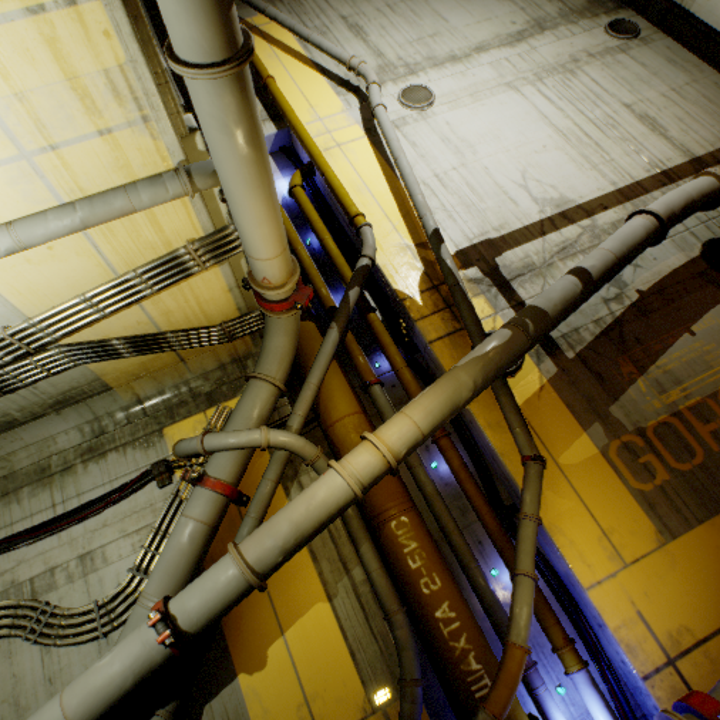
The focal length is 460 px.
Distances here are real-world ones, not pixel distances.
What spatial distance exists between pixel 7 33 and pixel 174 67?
41.7 inches

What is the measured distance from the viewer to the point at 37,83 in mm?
3423

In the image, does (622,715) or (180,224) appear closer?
(180,224)

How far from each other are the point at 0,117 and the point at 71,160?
1.74 ft

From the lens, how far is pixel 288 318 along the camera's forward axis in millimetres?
6139

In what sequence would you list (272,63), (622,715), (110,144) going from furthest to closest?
(272,63) > (622,715) > (110,144)

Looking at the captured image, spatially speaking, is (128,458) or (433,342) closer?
(128,458)

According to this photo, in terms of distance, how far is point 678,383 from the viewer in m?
7.02

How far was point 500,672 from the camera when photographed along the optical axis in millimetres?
4762

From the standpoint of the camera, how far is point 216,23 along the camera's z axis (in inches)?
124

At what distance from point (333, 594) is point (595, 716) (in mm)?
3295

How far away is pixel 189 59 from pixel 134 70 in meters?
0.67

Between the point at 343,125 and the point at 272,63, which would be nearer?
the point at 343,125

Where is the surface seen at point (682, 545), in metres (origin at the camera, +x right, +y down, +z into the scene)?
(4.23, 2.45, 5.90)

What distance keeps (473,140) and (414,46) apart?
3566 millimetres

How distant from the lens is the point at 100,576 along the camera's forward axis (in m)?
5.80

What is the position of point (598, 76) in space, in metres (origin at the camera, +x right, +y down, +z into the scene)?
(5.42, -6.43, 10.70)

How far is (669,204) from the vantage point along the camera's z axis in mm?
7115

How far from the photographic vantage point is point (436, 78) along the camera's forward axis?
35.3ft

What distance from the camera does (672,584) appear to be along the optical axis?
569 centimetres

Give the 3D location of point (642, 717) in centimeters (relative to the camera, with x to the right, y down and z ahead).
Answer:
(345, 437, 538)

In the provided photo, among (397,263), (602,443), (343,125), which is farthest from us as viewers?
(343,125)

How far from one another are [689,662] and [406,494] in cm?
382
